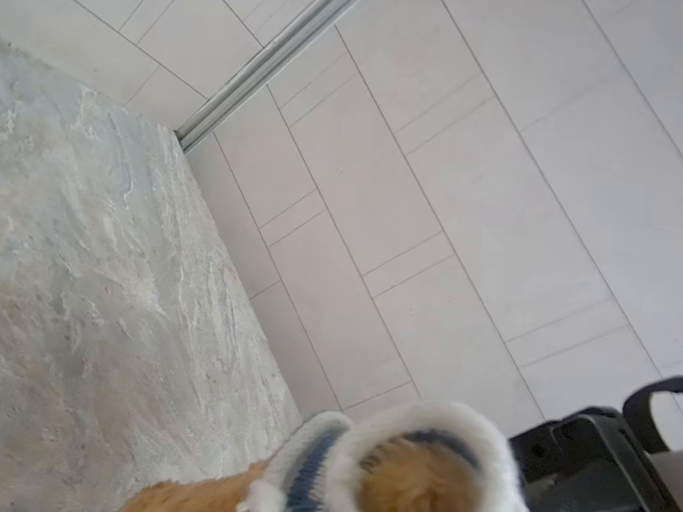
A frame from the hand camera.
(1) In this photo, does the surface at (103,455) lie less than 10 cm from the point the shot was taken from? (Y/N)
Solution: N.
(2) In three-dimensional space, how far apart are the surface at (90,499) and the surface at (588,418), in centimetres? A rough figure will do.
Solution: Roughly 32 cm.
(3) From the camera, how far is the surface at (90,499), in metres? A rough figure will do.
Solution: Roughly 0.29 m.
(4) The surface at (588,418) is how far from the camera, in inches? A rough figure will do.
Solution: Roughly 9 in.
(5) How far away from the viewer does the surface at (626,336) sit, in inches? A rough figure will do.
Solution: Roughly 28 in.
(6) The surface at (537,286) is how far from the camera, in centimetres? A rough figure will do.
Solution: Roughly 73 cm.
